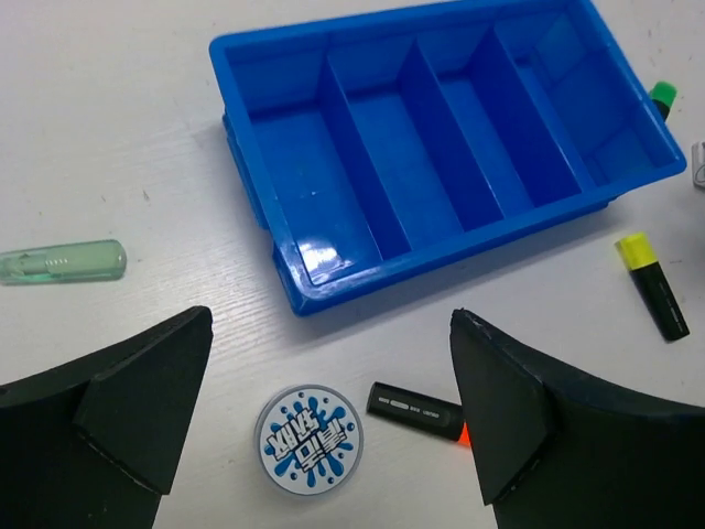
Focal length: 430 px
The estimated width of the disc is 6.1 cm.
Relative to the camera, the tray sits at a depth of 27.2 cm.
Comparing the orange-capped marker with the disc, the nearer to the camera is the disc.
